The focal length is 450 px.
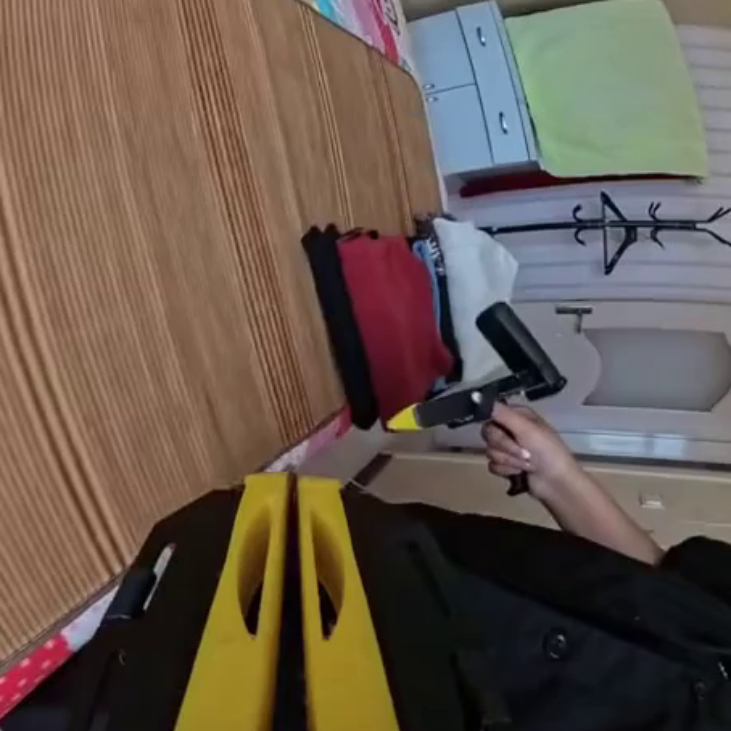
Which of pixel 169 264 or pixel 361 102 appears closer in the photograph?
pixel 169 264

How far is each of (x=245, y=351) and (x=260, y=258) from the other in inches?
4.58

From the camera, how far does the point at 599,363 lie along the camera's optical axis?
2352 mm

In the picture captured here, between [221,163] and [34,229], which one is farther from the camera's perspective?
[221,163]

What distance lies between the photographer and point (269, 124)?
1.838 feet

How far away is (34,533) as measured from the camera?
24.3 cm

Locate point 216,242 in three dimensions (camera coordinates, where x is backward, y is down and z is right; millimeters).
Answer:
(-456, -132, -148)

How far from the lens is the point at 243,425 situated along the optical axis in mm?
464

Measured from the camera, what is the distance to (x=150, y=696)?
0.053m

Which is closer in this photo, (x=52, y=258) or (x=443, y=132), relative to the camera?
(x=52, y=258)

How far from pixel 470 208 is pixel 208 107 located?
2059 millimetres

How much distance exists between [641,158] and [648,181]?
0.194 meters

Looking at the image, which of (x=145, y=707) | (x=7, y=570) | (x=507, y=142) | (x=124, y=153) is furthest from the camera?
(x=507, y=142)

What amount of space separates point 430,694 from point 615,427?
2826 millimetres

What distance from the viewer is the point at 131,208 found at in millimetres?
357

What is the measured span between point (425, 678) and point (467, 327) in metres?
0.771

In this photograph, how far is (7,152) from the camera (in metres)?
0.248

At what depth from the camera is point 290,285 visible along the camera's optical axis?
56.9 cm

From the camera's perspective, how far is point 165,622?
0.066 metres

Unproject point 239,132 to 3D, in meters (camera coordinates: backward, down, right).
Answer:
(-0.504, -0.282, -0.136)

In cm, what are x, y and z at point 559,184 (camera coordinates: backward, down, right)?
(-212.0, -91.6, 94.9)

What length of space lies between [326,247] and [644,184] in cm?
209.4

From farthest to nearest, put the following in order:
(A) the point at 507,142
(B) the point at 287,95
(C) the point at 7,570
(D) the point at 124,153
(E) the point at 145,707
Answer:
(A) the point at 507,142, (B) the point at 287,95, (D) the point at 124,153, (C) the point at 7,570, (E) the point at 145,707
